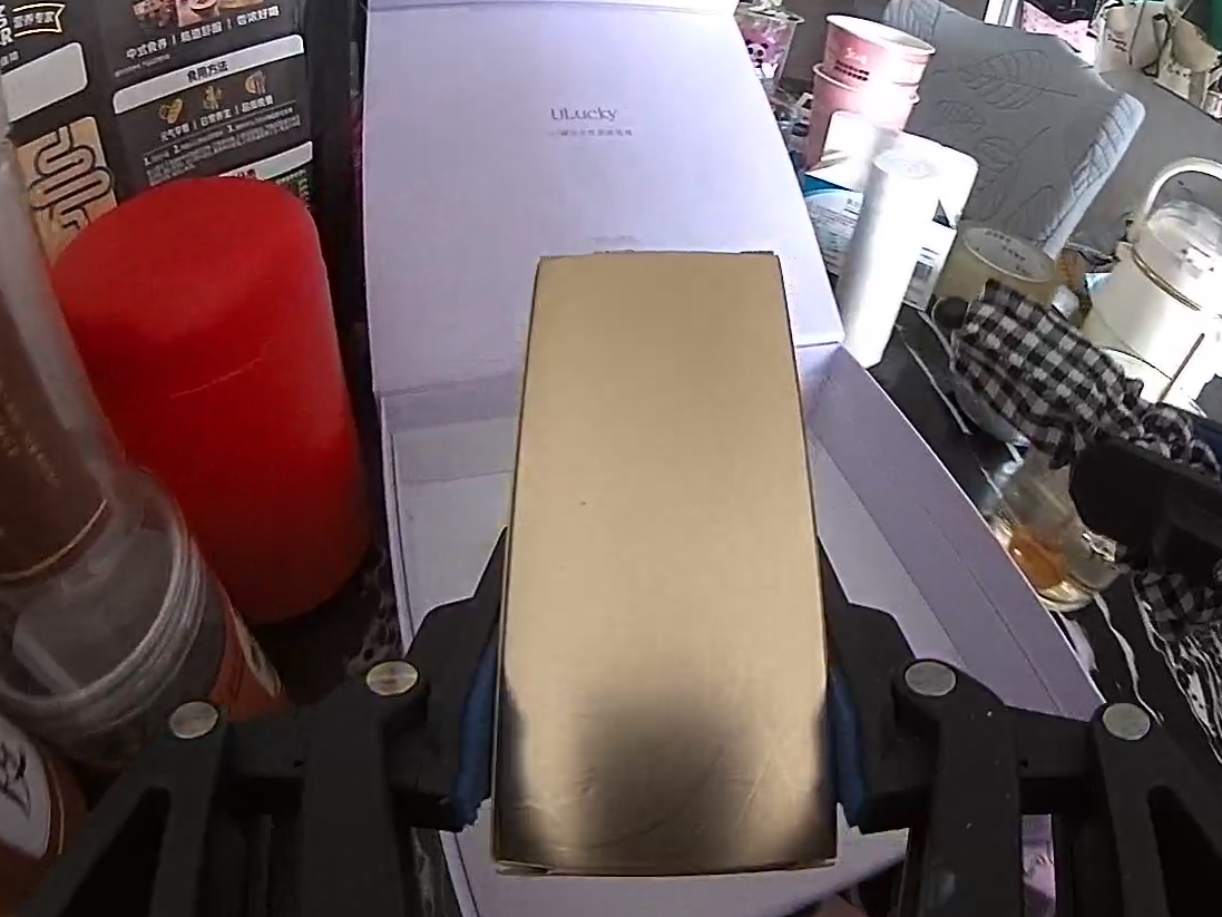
how wide would u say the gold box @ <658, 709> is The gold box @ <658, 709>: about 0.043 m.
camera to the red canister @ <195, 292> distance pls Approximately 0.158 m.
Between the gold box @ <658, 709> and the red canister @ <195, 292>, how far is it? I get 0.162 m.
What's the camera depth reading for the gold box @ <658, 709>? That's 0.081 m.
